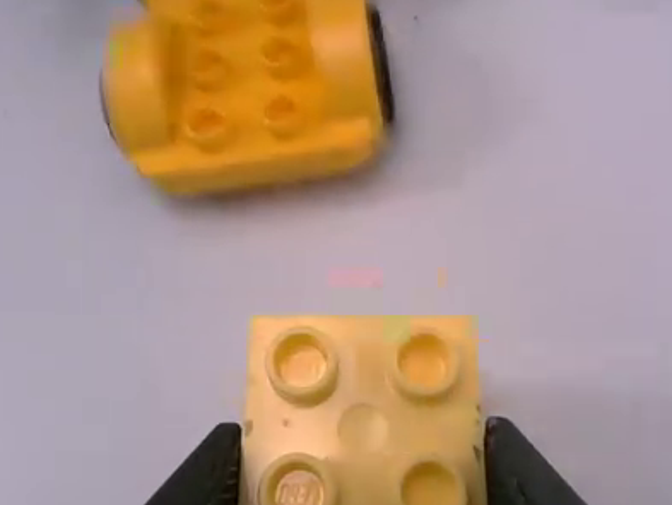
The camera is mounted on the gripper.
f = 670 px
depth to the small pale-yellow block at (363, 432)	9 cm
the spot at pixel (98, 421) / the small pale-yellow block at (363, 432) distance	7 cm
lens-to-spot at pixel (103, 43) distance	18 cm
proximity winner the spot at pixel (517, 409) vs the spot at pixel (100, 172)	the spot at pixel (517, 409)
